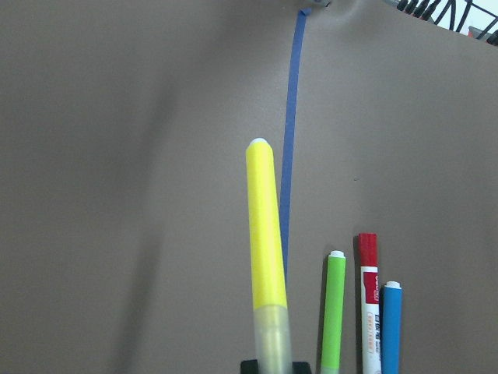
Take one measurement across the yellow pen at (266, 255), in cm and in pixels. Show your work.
Actual size ≈ 1.4 cm
Edges: (251, 257), (282, 255)
Apparent size = √((282 - 251)² + (257 - 255)²) = 31 px
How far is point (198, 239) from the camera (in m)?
0.323
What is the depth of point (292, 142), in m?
0.370
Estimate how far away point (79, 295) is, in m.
0.284
